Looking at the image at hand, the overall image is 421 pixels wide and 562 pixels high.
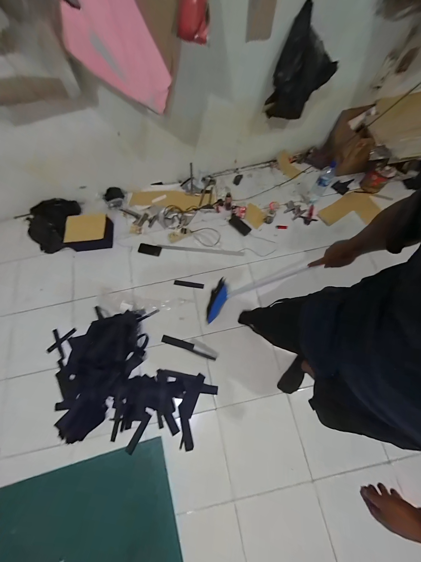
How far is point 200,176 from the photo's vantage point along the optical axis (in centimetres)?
170.3

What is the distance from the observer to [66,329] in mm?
1339

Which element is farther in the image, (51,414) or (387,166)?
(387,166)

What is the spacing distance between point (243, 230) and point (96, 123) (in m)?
1.138

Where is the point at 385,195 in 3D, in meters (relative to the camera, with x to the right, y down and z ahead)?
(1.250, -0.615, 1.474)

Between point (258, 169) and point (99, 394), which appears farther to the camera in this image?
point (258, 169)

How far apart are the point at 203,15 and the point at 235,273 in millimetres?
1139

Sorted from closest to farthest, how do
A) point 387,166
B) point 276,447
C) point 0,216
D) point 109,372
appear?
point 276,447 → point 109,372 → point 387,166 → point 0,216

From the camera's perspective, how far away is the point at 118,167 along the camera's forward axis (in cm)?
152.5

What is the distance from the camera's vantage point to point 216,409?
3.795ft

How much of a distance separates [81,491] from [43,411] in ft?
1.689

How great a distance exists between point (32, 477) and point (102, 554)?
1.746 ft

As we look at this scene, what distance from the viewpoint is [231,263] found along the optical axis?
4.834 feet

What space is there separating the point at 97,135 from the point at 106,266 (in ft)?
2.810

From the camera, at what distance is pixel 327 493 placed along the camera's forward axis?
3.254 feet

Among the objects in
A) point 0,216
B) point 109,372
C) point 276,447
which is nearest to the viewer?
point 276,447

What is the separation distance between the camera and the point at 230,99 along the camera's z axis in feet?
3.728

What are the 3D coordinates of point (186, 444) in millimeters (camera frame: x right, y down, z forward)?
(-127, 879, 1107)

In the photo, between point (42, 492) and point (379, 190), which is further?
point (379, 190)

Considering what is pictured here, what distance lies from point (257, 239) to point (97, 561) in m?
1.983

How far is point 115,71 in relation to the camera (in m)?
0.849

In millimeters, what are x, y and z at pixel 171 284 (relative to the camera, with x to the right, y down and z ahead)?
(-265, 22, 1412)

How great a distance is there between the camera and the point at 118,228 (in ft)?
5.132
